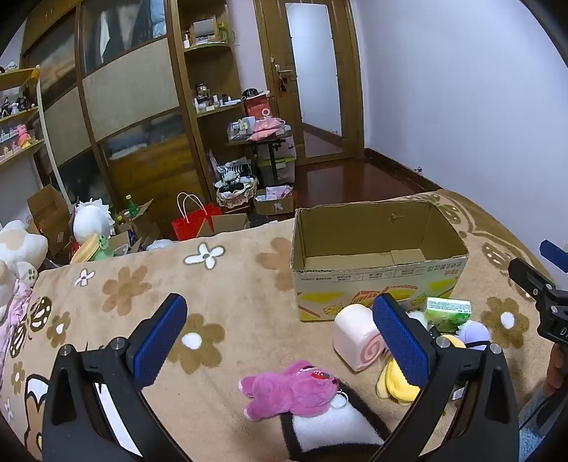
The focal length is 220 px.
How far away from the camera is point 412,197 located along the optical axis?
0.543m

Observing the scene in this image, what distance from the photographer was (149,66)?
830 mm

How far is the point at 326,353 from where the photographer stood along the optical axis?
0.262 metres

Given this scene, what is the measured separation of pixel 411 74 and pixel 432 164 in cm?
71.6

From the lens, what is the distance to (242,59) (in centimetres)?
139.4

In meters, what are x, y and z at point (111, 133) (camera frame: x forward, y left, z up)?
(0.968, 1.079, 0.617)

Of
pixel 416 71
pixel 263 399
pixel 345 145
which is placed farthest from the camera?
pixel 345 145

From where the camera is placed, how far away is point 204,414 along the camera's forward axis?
0.196 meters

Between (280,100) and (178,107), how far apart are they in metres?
0.957

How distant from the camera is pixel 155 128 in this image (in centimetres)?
114.1

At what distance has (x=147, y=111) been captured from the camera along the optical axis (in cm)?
98.4

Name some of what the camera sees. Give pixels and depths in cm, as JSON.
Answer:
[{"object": "tan blanket", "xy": [219, 284], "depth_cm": 39.5}, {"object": "pink swirl-roll cushion", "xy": [355, 338], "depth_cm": 20.8}, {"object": "magenta bear plush", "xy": [287, 392], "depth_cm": 19.7}, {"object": "open cardboard box", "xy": [376, 248], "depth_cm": 39.1}]

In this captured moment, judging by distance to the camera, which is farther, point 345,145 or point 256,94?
point 345,145

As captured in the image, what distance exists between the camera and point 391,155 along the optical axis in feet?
5.846

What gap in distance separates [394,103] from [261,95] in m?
1.111

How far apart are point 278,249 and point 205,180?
1.049m

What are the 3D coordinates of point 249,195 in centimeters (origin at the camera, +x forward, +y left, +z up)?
(133.6, 21.0, 21.5)

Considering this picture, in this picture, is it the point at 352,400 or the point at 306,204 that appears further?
the point at 306,204
